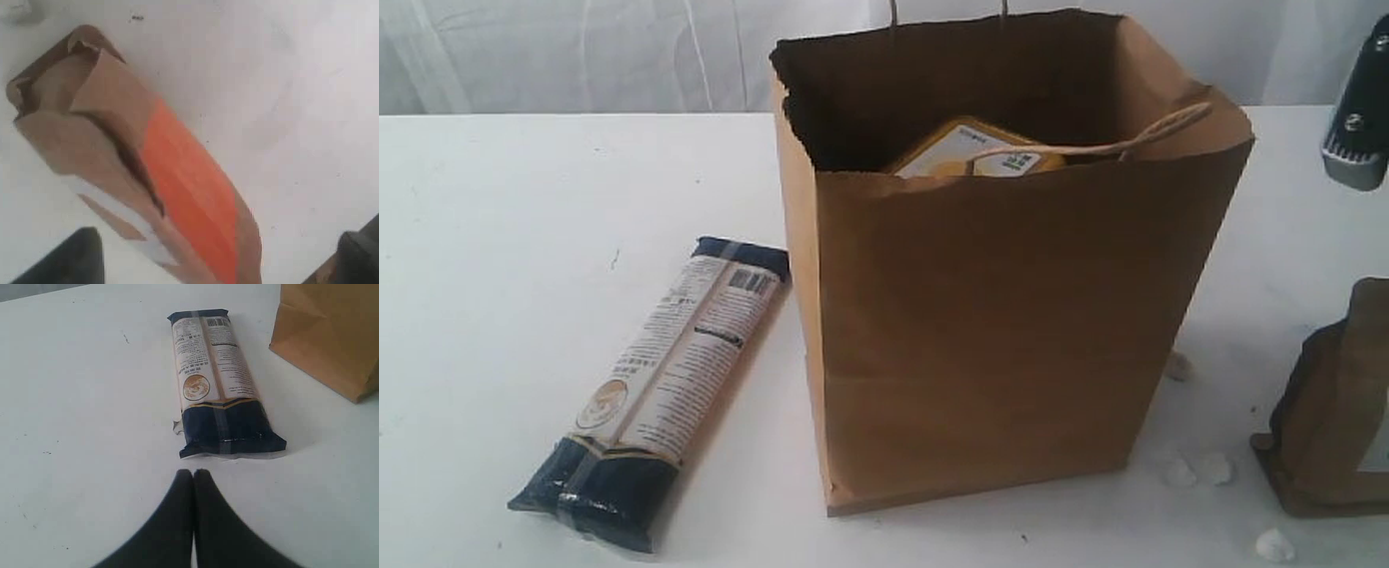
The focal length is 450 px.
1. What horizontal-and-vertical displacement aligns the gripper with the brown orange-labelled pouch at 166,182 (mm)?
left by 16 millimetres; up by 9 millimetres
2. How far ahead of your fingertips is the brown orange-labelled pouch at 166,182, counting only the way the gripper faces (mm)?
31 millimetres
